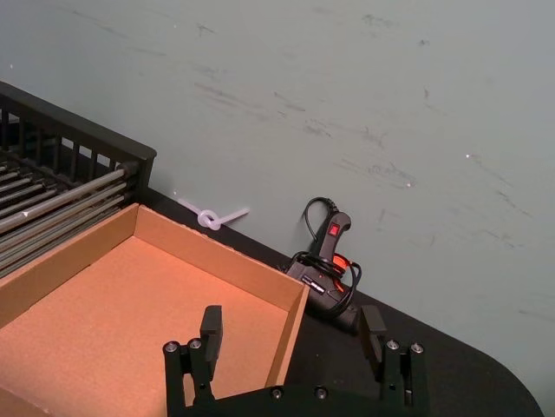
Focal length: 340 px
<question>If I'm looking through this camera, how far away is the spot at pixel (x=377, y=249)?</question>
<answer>Approximately 409 millimeters.</answer>
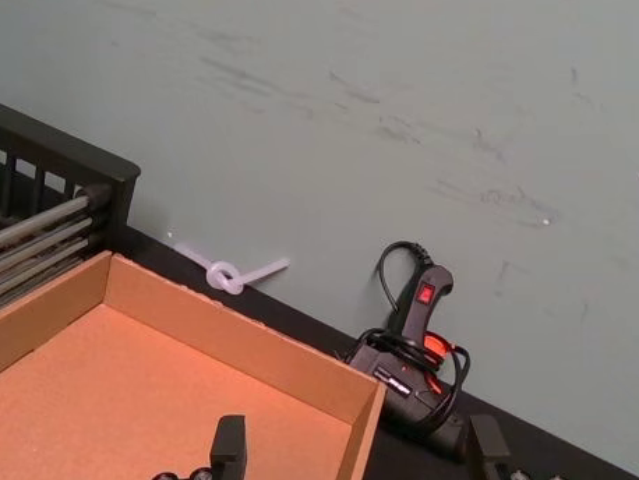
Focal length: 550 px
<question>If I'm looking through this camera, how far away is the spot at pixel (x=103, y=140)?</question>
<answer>Approximately 467 millimeters.</answer>
